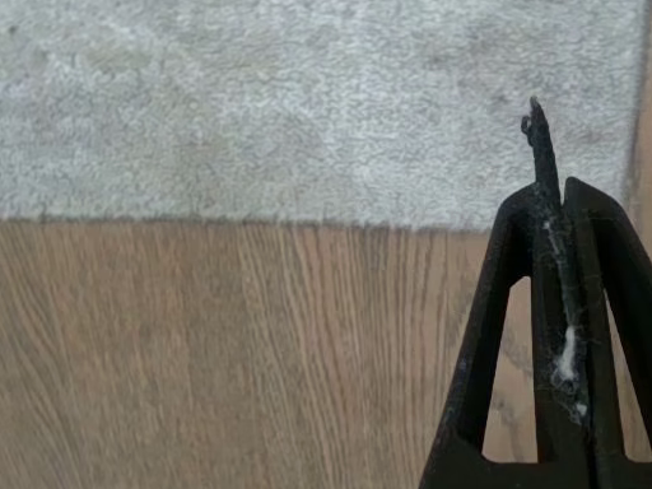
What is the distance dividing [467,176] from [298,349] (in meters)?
0.17

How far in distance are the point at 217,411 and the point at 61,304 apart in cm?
12.0

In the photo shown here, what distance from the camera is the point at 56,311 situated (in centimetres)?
56.8

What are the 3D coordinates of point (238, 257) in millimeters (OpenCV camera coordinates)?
(-50, 8, 521)

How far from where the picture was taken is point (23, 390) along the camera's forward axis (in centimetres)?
60.5

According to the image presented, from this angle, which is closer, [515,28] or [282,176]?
[515,28]

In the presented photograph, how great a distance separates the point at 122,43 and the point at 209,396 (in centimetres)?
23.4

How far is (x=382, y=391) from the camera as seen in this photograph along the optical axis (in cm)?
54.5

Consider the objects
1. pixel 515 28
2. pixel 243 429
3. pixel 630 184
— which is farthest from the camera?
pixel 243 429

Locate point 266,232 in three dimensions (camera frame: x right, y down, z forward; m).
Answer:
(-0.033, -0.007, 0.509)

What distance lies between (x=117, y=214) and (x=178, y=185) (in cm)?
4.5

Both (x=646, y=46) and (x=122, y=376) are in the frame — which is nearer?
(x=646, y=46)

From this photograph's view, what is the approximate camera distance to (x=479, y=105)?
43.7cm

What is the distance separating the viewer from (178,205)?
50.4cm

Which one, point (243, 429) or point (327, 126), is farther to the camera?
point (243, 429)

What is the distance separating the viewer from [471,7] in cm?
41.9

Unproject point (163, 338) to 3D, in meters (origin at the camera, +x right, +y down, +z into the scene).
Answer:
(-0.101, 0.060, 0.558)

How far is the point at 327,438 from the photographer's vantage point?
22.40 inches

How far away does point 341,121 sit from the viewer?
0.46 meters

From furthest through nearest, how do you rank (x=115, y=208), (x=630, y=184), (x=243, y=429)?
(x=243, y=429), (x=115, y=208), (x=630, y=184)

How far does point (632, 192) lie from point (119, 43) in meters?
0.30

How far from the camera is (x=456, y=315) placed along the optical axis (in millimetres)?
511

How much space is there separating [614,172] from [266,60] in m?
0.20
